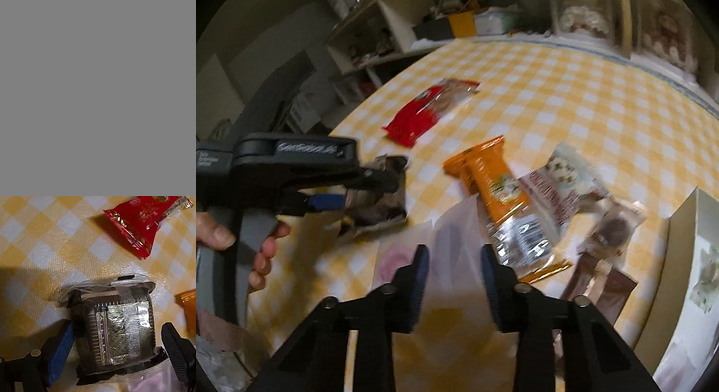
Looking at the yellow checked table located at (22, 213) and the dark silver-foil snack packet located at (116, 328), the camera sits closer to the dark silver-foil snack packet.
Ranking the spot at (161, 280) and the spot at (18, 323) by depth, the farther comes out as the spot at (161, 280).
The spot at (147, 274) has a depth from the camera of 16.7 centimetres.
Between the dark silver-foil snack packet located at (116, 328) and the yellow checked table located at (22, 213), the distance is 15.4 centimetres.
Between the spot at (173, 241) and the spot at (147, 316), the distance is 12.4 centimetres.
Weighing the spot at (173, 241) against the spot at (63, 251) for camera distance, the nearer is the spot at (63, 251).
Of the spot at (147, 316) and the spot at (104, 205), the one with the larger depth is the spot at (104, 205).
